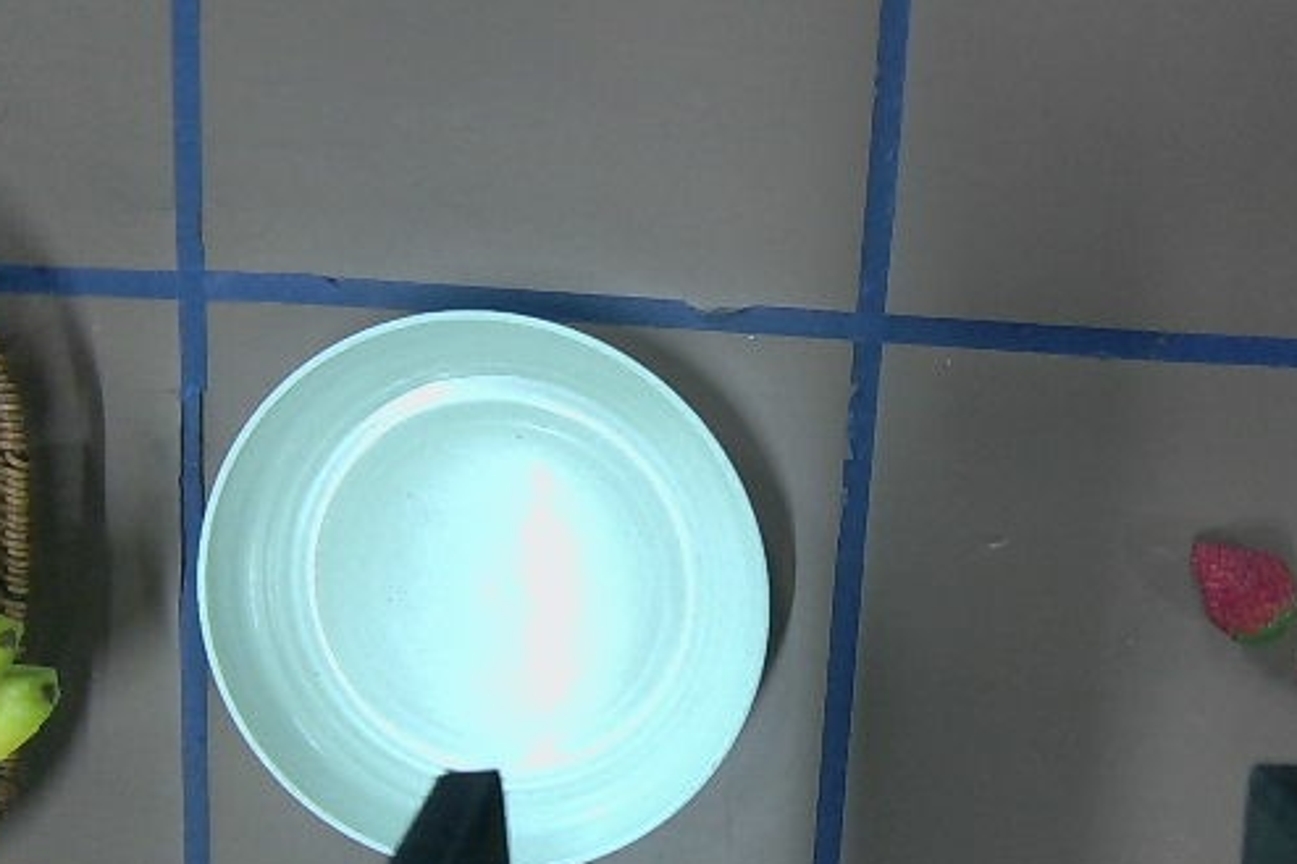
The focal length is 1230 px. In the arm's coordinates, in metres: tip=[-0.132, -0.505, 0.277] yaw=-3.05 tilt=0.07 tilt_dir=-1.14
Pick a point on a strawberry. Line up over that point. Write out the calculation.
Strawberry: at (1251, 594)
Spot straight below the gripper: (853, 496)
Error right in the picture ~ 0.130 m
Error up in the picture ~ -0.030 m
Picture right, in the arm's axes = (cos(yaw), sin(yaw)) = (cos(-3.05), sin(-3.05)) = (-0.996, -0.091)
Picture up, in the arm's axes = (-sin(yaw), cos(yaw)) = (0.091, -0.996)
Move = error right * picture right + error up * picture up = 0.130 * (-0.996, -0.091) + (-0.030) * (0.091, -0.996) = (-0.132, 0.018) m
Goal = tip + move = (-0.132, -0.505) + (-0.132, 0.018) = (-0.264, -0.487) m
Distance to move = sqrt((-0.132)**2 + 0.018**2) = 0.133 m
Lined up to begin with (within 0.02 m)? 0.133 >= 0.02, so no
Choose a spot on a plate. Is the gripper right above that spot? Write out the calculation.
Plate: at (481, 552)
Spot straight below the gripper: (853, 496)
Error right in the picture ~ -0.131 m
Error up in the picture ~ -0.018 m
Picture right, in the arm's axes = (cos(yaw), sin(yaw)) = (cos(-3.05), sin(-3.05)) = (-0.996, -0.091)
Picture up, in the arm's axes = (-sin(yaw), cos(yaw)) = (0.091, -0.996)
Move = error right * picture right + error up * picture up = -0.131 * (-0.996, -0.091) + (-0.018) * (0.091, -0.996) = (0.129, 0.030) m
Goal = tip + move = (-0.132, -0.505) + (0.129, 0.030) = (-0.003, -0.475) m
Distance to move = sqrt(0.129**2 + 0.030**2) = 0.132 m
Lined up (within 0.02 m)? 0.132 >= 0.02, so no
